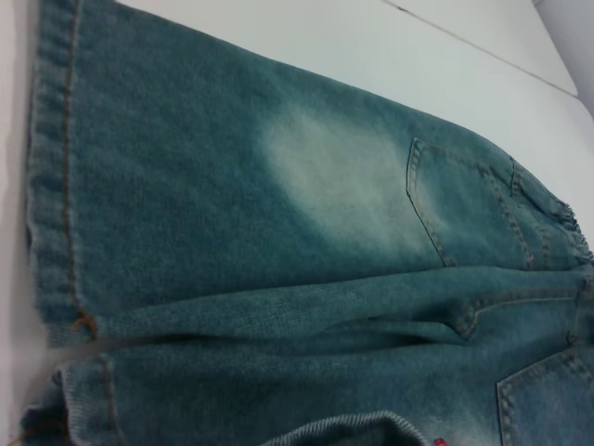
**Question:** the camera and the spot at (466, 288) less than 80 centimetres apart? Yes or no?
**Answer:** yes

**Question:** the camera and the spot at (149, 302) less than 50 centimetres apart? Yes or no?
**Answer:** yes

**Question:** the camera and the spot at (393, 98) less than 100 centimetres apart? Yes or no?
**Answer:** yes

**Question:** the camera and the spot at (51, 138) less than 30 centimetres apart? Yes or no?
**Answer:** yes

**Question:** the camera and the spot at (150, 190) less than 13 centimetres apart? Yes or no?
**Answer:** no

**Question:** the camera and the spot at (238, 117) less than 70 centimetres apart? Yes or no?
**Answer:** yes

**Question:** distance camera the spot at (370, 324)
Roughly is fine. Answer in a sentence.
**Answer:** The distance between the lens and the spot at (370, 324) is 27 centimetres.

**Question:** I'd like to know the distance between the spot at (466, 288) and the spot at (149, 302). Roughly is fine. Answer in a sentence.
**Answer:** Between the spot at (466, 288) and the spot at (149, 302), the distance is 19 centimetres.

